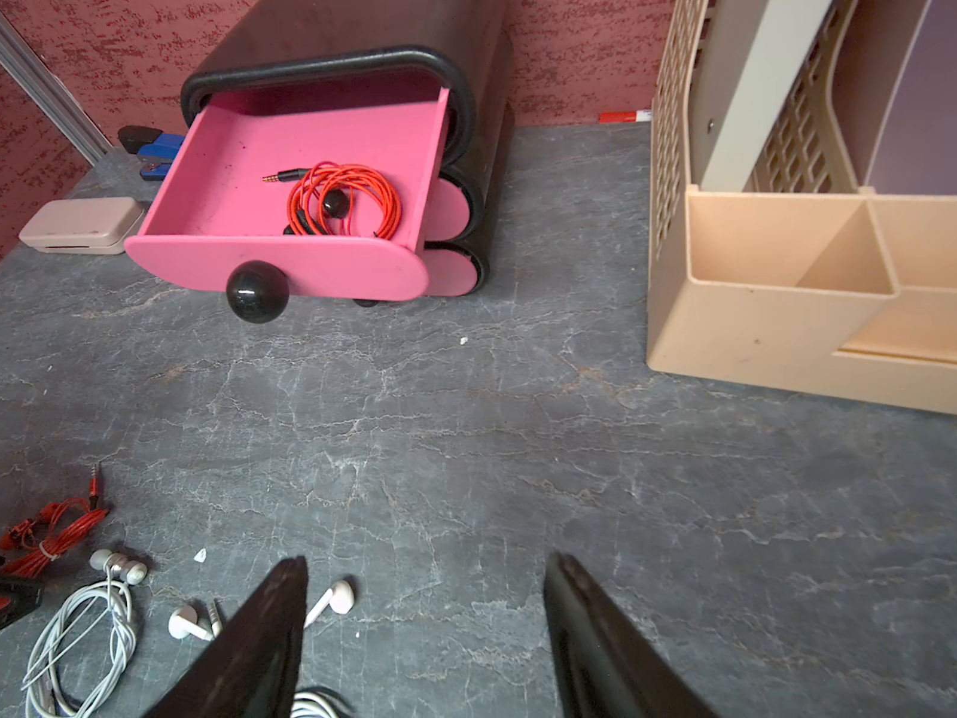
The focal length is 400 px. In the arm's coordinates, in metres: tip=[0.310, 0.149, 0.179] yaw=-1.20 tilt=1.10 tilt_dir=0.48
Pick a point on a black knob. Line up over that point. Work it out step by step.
Black knob: at (258, 282)
Going straight down, the gripper lands at: (486, 628)
Gap right in the image: about -0.088 m
Gap up in the image: about 0.127 m
Image right, in the arm's axes = (cos(yaw), sin(yaw)) = (cos(-1.20), sin(-1.20)) = (0.362, -0.932)
Image up, in the arm's axes = (-sin(yaw), cos(yaw)) = (0.932, 0.362)
Move = gap right * image right + gap up * image up = -0.088 * (0.362, -0.932) + 0.127 * (0.932, 0.362) = (0.087, 0.128) m
New position = tip + move = (0.310, 0.149) + (0.087, 0.128) = (0.397, 0.277) m
Distance to move = sqrt(0.087^2 + 0.128^2) = 0.155 m
Lined up to begin with (within 0.02 m)? 0.155 >= 0.02, so no
